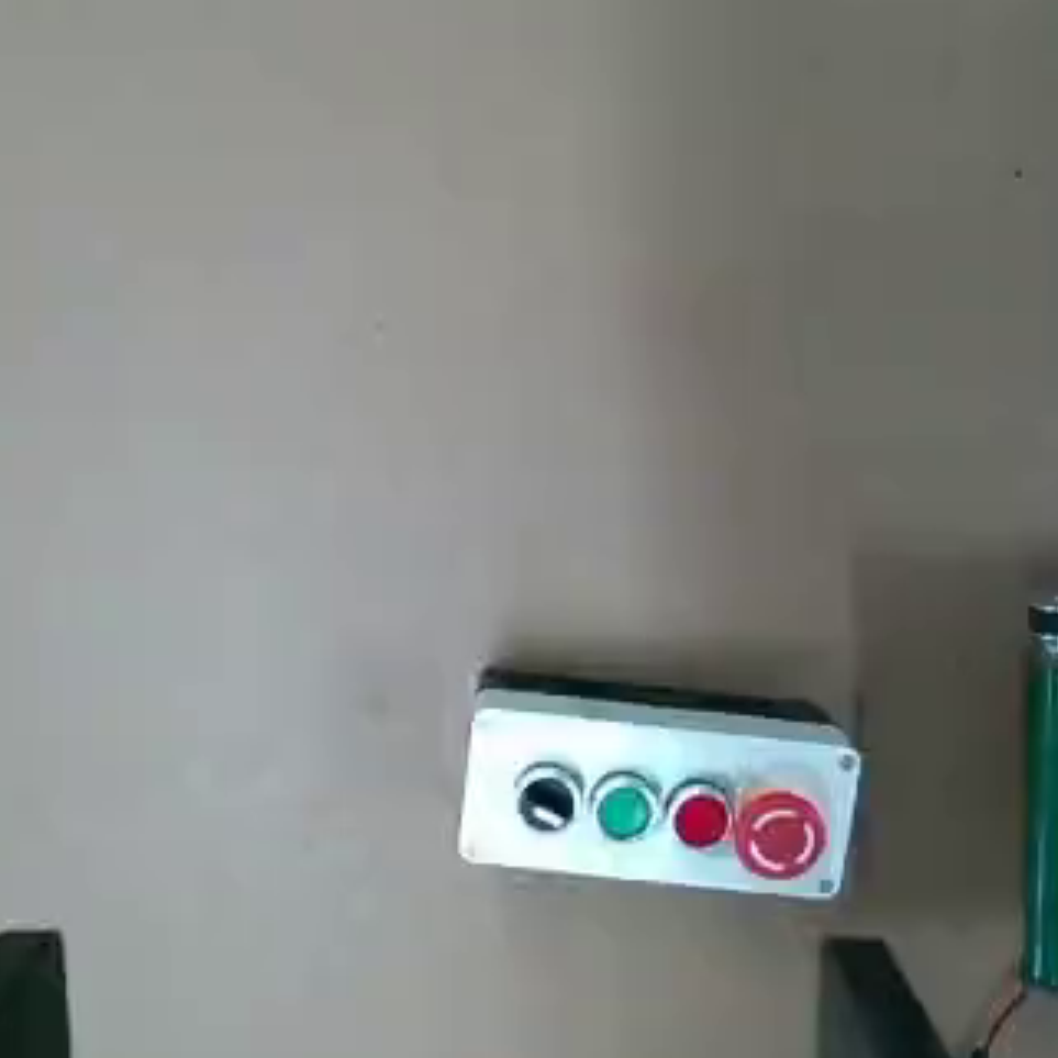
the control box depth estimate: 22 inches
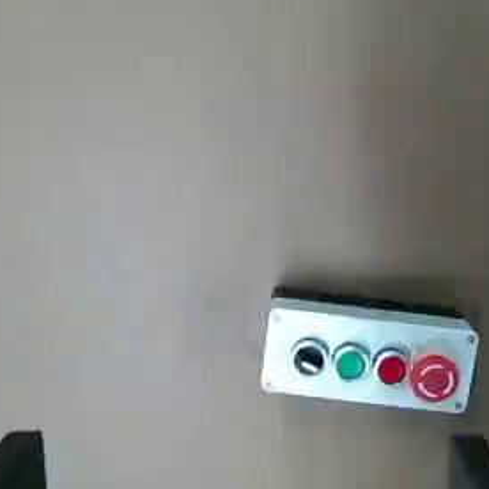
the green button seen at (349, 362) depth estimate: 22 inches
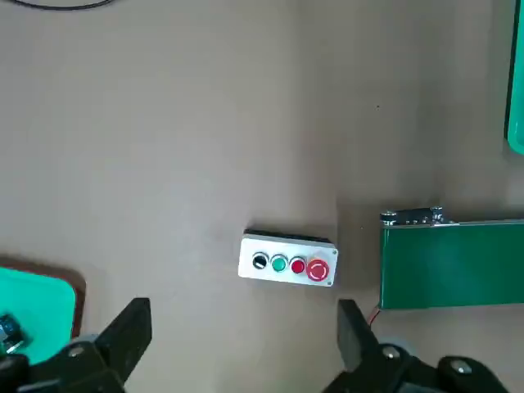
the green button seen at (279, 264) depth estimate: 22 inches
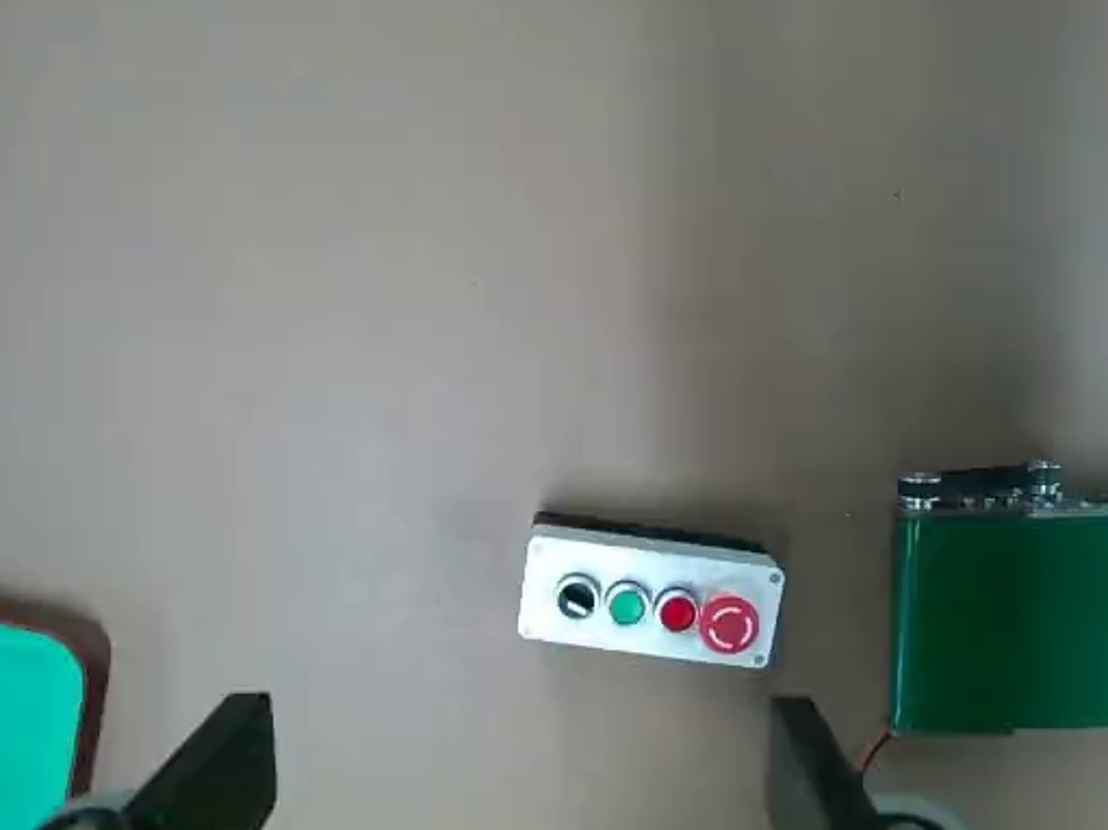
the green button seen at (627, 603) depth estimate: 22 inches
